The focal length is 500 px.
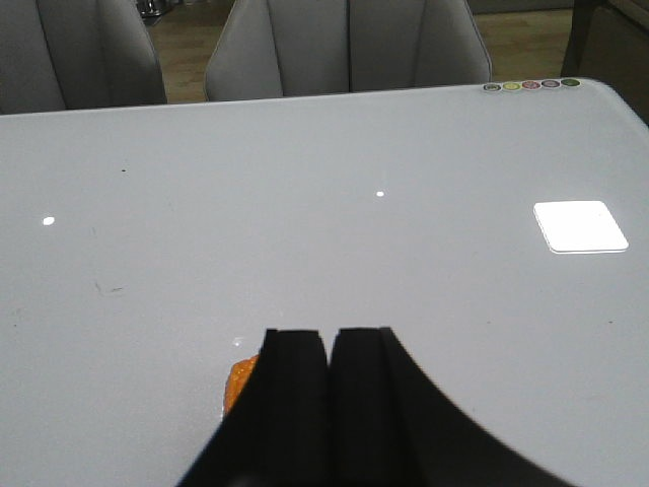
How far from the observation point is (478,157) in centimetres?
62.2

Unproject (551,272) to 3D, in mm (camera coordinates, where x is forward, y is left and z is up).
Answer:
(470, -215, -38)

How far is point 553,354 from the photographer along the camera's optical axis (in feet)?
1.322

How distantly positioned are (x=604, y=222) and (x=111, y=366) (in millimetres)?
493

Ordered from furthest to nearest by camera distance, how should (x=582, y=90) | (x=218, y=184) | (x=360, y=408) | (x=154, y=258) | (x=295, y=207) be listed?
1. (x=582, y=90)
2. (x=218, y=184)
3. (x=295, y=207)
4. (x=154, y=258)
5. (x=360, y=408)

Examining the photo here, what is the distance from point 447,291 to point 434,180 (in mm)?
178

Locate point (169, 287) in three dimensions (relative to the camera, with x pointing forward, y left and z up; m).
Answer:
(0.491, 0.149, -0.055)

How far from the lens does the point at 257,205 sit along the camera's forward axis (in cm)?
58.2

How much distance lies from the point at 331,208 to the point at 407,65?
456 millimetres

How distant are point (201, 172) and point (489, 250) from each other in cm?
36.4

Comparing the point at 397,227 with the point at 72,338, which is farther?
the point at 397,227

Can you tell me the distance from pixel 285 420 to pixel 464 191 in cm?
52.3

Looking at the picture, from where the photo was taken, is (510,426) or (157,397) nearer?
(510,426)

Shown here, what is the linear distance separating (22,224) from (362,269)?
1.317 ft

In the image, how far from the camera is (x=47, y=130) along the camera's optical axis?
75.8 cm

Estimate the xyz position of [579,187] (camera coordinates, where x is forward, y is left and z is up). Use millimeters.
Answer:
(564, -289, 50)

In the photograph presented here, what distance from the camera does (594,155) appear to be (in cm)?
60.6

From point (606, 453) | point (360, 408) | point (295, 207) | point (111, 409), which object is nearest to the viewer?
point (360, 408)

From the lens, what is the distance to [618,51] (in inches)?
53.53

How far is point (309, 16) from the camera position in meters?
0.874

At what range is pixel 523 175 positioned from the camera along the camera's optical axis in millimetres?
588

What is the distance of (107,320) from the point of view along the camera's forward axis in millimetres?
466

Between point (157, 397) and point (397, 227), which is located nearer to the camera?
point (157, 397)
